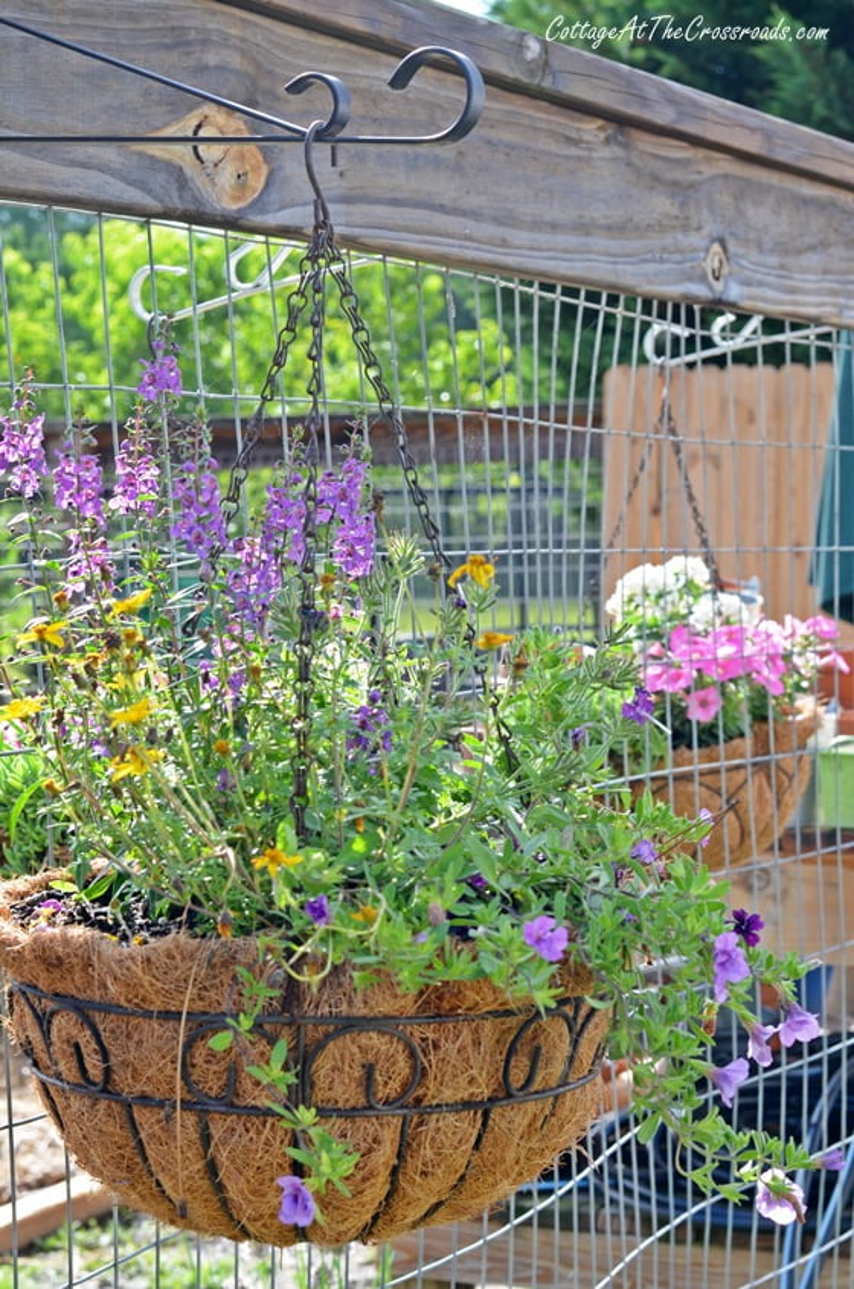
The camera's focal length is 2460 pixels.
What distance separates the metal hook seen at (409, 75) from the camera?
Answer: Approx. 1.45 m.
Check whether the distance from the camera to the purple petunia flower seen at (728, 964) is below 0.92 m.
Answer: No.
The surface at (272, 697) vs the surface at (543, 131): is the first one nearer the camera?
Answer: Yes.
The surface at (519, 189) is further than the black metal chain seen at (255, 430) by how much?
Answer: Approx. 0.42 m.
